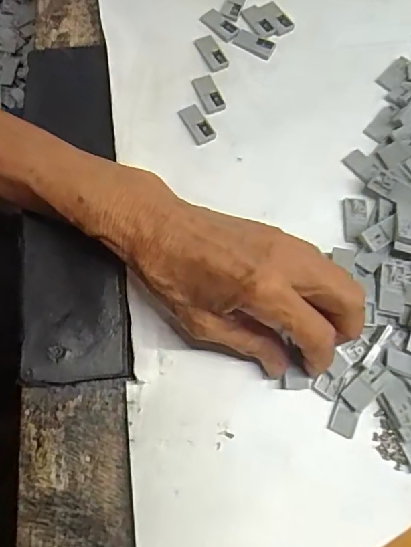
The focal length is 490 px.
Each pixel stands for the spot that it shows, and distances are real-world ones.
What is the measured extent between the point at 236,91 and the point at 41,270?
0.18 m

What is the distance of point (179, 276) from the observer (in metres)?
0.23

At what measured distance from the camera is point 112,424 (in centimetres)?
26.8

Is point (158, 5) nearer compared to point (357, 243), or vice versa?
point (357, 243)

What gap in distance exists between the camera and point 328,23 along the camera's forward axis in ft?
1.22

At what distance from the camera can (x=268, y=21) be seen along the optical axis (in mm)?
341

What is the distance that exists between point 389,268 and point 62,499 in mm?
215

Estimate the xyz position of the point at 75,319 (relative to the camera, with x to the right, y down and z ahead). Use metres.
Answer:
(-0.071, 0.025, 0.268)

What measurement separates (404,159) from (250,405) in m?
0.17

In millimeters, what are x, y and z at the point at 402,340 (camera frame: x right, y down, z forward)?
(110, 36, 290)

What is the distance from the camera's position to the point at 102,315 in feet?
0.89

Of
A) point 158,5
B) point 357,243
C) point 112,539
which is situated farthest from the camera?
point 158,5

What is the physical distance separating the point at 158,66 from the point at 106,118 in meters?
0.06

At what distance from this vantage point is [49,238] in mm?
280

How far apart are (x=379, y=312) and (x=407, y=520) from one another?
0.336 feet

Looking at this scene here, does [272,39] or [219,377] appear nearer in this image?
[219,377]

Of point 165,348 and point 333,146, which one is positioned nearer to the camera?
point 165,348

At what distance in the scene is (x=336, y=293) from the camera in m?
0.23

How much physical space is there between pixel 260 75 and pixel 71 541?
30.1cm

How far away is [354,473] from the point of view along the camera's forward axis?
271 millimetres

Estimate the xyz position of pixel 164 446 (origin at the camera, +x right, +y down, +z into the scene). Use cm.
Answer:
(-2.2, 8.7, 26.1)

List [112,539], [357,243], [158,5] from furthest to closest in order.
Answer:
[158,5] > [357,243] > [112,539]

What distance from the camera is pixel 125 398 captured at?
0.27 meters
